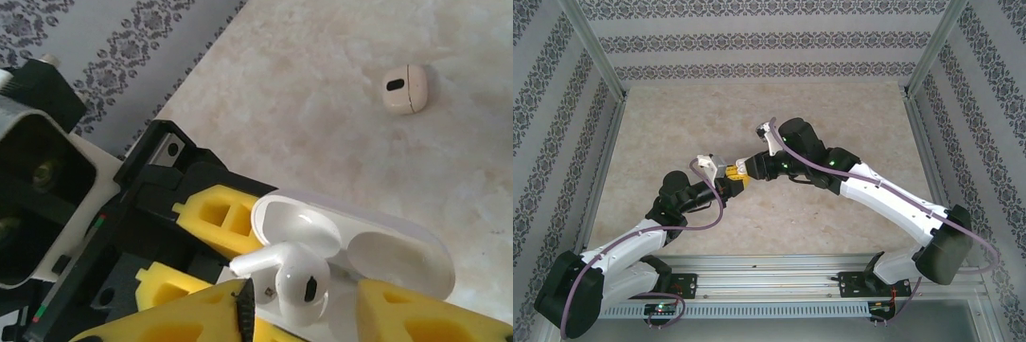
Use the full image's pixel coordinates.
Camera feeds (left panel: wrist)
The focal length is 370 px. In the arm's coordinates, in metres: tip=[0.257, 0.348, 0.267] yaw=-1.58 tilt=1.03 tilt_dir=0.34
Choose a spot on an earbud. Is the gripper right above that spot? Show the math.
Earbud: at (309, 282)
Spot straight below the gripper: (313, 299)
Error right in the picture: about 0.000 m
Error up in the picture: about 0.005 m
Picture right, in the arm's axes = (cos(yaw), sin(yaw)) = (cos(-1.58), sin(-1.58)) = (-0.009, -1.000)
Picture up, in the arm's axes = (-sin(yaw), cos(yaw)) = (1.000, -0.009)
Move = error right * picture right + error up * picture up = 0.000 * (-0.009, -1.000) + 0.005 * (1.000, -0.009) = (0.005, 0.000) m
Goal = tip + move = (0.257, 0.348) + (0.005, 0.000) = (0.262, 0.348) m
Distance to move = sqrt(0.005^2 + 0.000^2) = 0.005 m
Lined up (within 0.02 m)? 0.005 < 0.02, so yes
